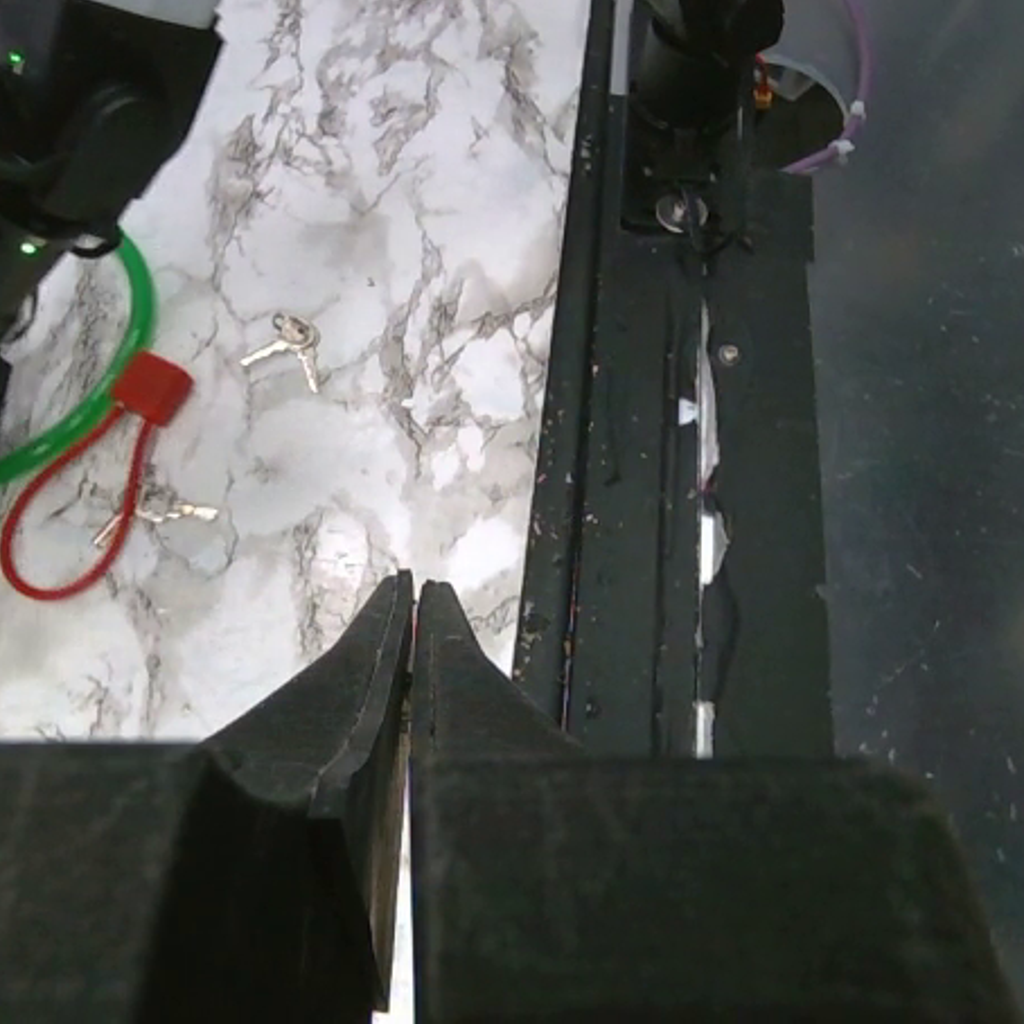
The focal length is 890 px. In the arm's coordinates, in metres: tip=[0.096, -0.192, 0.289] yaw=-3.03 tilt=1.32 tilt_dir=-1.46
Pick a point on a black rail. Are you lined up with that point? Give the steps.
Black rail: pixel (675, 506)
Going straight down, the gripper lands at: (453, 797)
Gap right in the picture ~ 0.116 m
Gap up in the picture ~ 0.142 m
Picture right, in the arm's axes = (cos(yaw), sin(yaw)) = (cos(-3.03), sin(-3.03)) = (-0.994, -0.111)
Picture up, in the arm's axes = (-sin(yaw), cos(yaw)) = (0.111, -0.994)
Move = gap right * picture right + gap up * picture up = 0.116 * (-0.994, -0.111) + 0.142 * (0.111, -0.994) = (-0.100, -0.154) m
Target = tip + move = (0.096, -0.192) + (-0.100, -0.154) = (-0.004, -0.346) m
Distance to move = sqrt((-0.100)**2 + (-0.154)**2) = 0.184 m
Lined up (within 0.02 m)? 0.184 >= 0.02, so no
